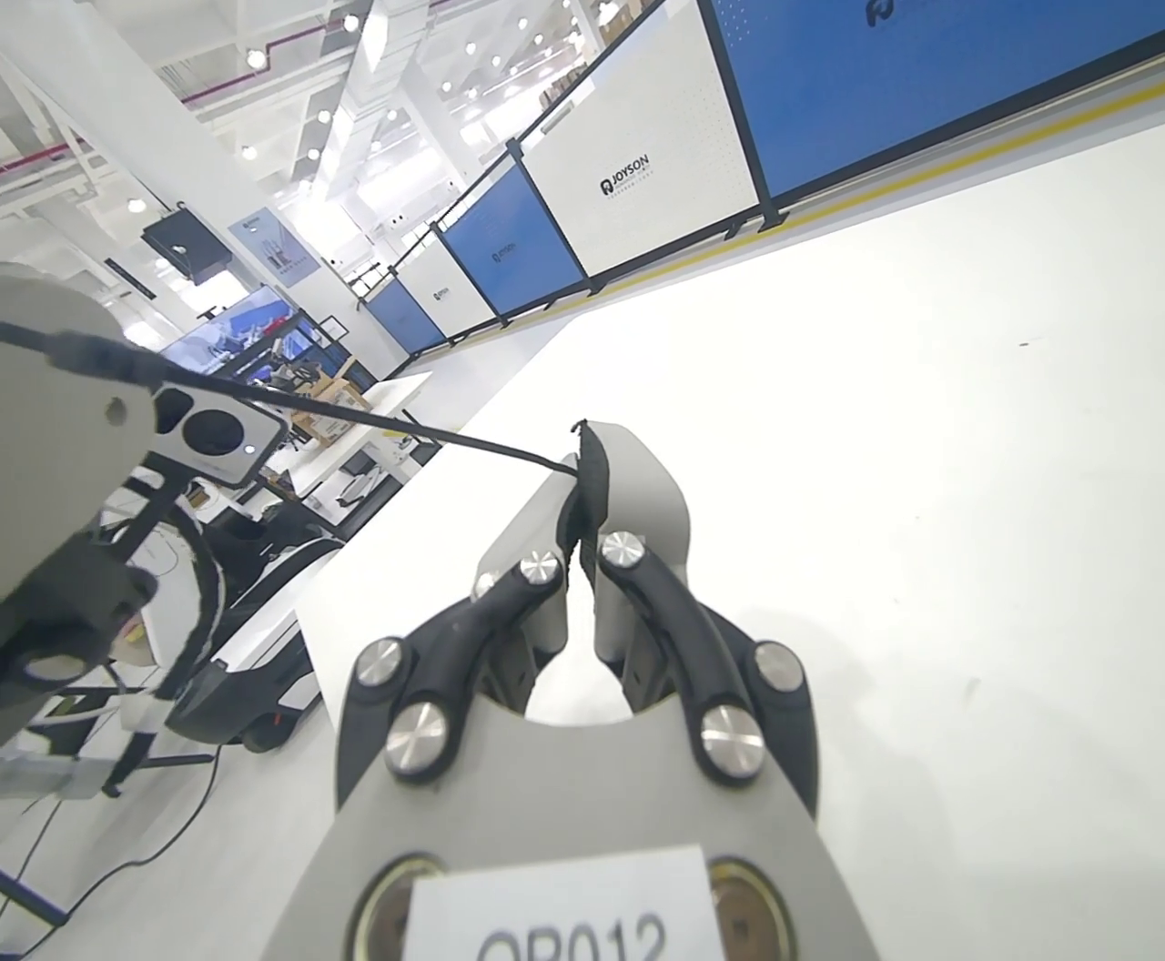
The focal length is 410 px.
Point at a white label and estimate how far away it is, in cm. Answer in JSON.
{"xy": [644, 905], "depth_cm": 4.1}
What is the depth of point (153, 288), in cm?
398.4
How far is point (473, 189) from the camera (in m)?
2.913
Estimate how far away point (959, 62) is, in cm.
145.4
